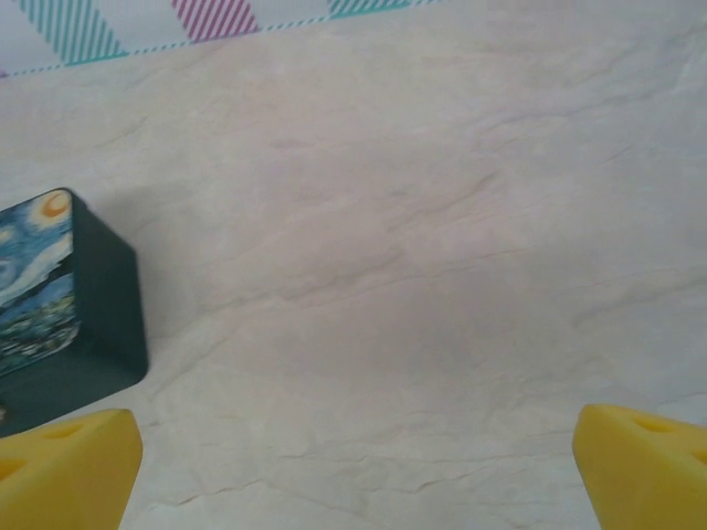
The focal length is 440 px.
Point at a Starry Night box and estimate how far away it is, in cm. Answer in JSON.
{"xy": [72, 328], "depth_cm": 23.7}
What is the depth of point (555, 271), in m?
0.284
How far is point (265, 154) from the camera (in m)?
0.387
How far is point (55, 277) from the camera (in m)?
0.257
